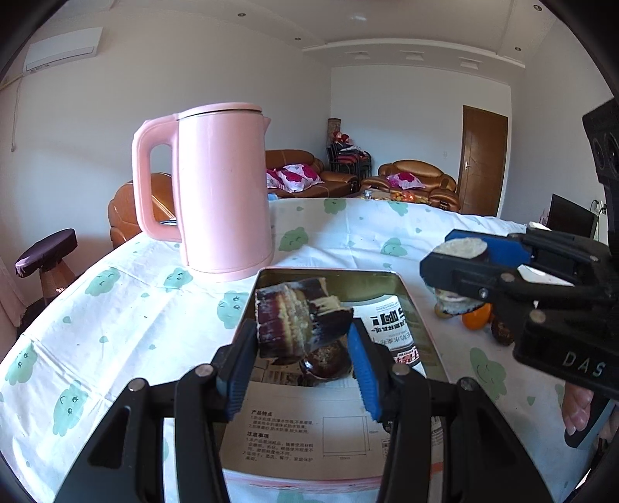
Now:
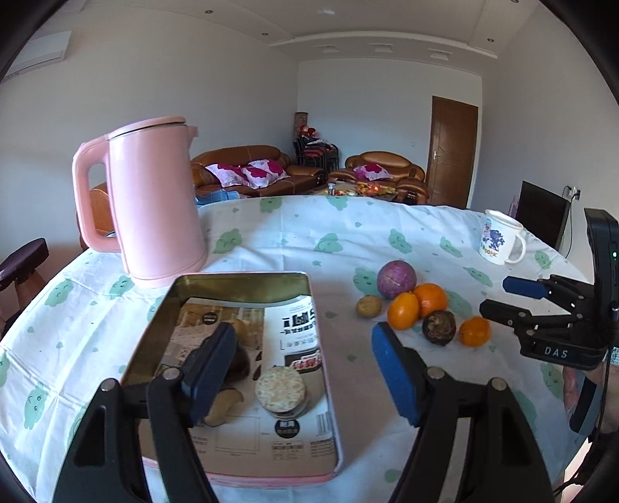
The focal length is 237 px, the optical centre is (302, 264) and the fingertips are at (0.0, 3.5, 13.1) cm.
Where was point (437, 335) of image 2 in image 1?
[506, 335]
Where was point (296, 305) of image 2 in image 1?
[383, 304]
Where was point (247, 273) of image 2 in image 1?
[336, 270]
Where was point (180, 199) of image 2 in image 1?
[255, 189]
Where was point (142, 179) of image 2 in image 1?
[216, 164]
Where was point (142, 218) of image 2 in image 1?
[213, 207]
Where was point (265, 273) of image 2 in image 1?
[355, 271]
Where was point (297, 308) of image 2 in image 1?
[384, 307]
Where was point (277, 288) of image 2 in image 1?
[364, 286]
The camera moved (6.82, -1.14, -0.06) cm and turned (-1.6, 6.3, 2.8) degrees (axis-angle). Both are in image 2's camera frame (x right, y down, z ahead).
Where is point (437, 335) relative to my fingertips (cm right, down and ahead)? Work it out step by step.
In image 1: (506, 335)
Lens distortion: too large to triangulate
Depth ≈ 20.6 cm
Right of the camera ≈ 13.8 cm
Down from the camera ≈ 7.2 cm
Offset = (right, down, depth) - fingertips = (13.8, 7.2, 20.6) - (0.0, 3.5, 13.1) = (13.8, 3.7, 7.5) cm
Between the fingers? no
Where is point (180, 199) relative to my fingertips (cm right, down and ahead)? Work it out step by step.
In image 1: (255, 189)
Lens distortion: too large to triangulate
Depth ≈ 28.4 cm
Right of the camera ≈ -16.7 cm
Down from the camera ≈ -9.0 cm
Offset = (right, down, depth) - fingertips = (-16.7, -9.0, 28.4) - (0.0, 3.5, 13.1) = (-16.7, -12.5, 15.3) cm
Between the fingers? no
